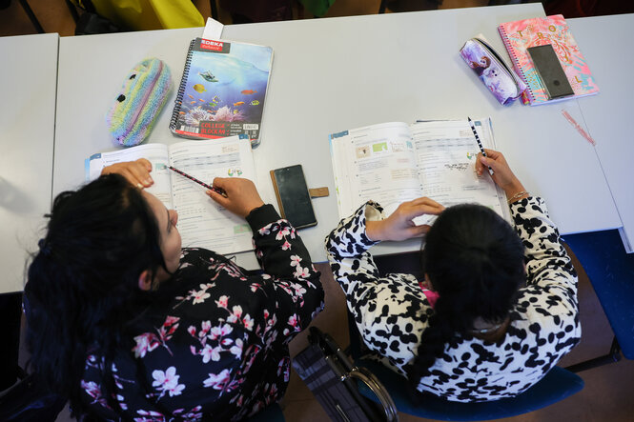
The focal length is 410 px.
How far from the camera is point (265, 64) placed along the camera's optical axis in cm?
122

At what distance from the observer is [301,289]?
97 centimetres

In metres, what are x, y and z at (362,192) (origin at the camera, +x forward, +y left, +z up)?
(1.10, -0.12, 0.05)

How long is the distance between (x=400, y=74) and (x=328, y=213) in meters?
0.49

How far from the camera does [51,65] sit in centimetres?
119

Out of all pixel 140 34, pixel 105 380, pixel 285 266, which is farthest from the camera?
pixel 140 34

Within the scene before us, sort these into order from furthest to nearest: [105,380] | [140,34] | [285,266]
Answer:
1. [140,34]
2. [285,266]
3. [105,380]

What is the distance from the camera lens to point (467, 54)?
48.1 inches

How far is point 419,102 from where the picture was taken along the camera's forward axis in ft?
3.94

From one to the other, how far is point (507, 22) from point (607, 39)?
31cm

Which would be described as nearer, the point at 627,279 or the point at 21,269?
the point at 21,269

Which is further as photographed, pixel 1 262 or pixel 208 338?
pixel 1 262

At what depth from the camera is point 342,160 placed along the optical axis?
113cm

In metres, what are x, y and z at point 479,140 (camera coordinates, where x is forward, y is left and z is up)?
(1.11, -0.44, 0.19)

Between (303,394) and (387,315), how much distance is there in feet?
3.02

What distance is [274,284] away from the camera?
92 cm

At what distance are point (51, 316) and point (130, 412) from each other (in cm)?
26

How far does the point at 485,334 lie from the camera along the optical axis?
2.48ft

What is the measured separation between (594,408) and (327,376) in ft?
4.48

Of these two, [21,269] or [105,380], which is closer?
[105,380]

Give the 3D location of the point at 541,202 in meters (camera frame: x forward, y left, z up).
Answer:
(1.05, -0.57, 0.02)

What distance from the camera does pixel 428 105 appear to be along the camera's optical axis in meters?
1.20

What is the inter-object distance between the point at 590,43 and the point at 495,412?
1.14 m
